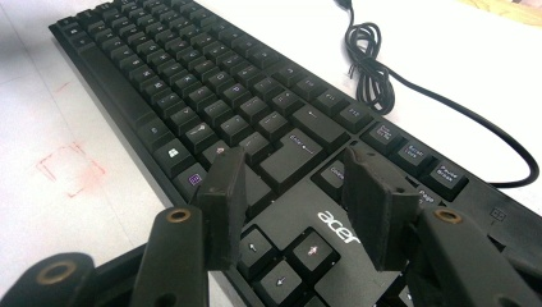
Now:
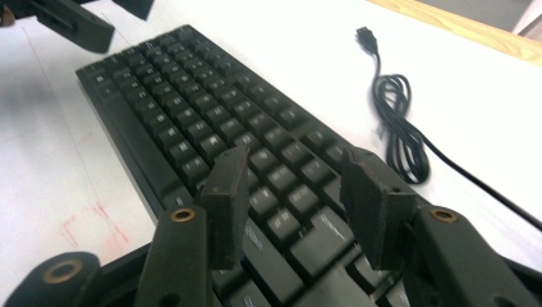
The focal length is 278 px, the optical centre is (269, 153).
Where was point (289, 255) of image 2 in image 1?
[259, 169]
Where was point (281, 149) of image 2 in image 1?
[254, 83]
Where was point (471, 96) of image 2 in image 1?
[439, 43]
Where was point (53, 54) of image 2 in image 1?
[23, 13]
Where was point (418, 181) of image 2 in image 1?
[383, 107]
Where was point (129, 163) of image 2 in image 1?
[105, 103]
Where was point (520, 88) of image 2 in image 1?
[485, 36]
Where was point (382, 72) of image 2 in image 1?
[355, 23]
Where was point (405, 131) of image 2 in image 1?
[374, 68]
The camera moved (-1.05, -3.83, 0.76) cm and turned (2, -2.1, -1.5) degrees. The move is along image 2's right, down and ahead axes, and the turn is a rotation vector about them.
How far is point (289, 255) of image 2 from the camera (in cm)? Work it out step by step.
In image 1: (259, 169)
Lens distortion: small
Without the rotation = (259, 169) rotated by (-2, 2.1, 1.5) degrees = (269, 179)
Parallax in y = 179 - 255 = -76 px
Pixels from centre = 179 - 153 = 26 px
Depth = (focal length * move down - pixels from centre * move ahead) / parallax = (278 * (-3.83) - 26 * 0.76) / (-76) = (-1064.74 - 19.76) / (-76) = -1084.5 / (-76) = 14.3 cm
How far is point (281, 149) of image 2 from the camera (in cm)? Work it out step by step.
In image 1: (254, 83)
Lens distortion: small
Without the rotation = (254, 83) rotated by (-2, 2.1, 1.5) degrees = (266, 93)
Parallax in y = 93 - 149 = -56 px
Pixels from centre = 93 - 153 = -60 px
Depth = (focal length * move down - pixels from centre * move ahead) / parallax = (278 * (-3.83) - (-60) * 0.76) / (-56) = (-1064.74 - (-45.6)) / (-56) = -1019.14 / (-56) = 18.2 cm
